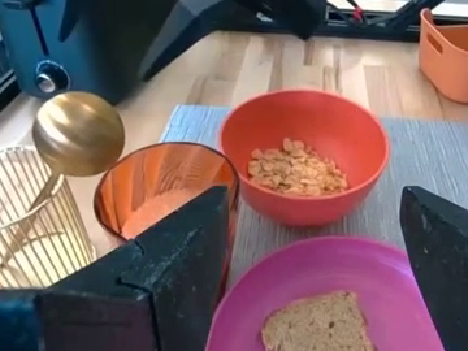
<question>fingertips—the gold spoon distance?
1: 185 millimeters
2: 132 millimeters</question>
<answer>1: 185 millimeters</answer>
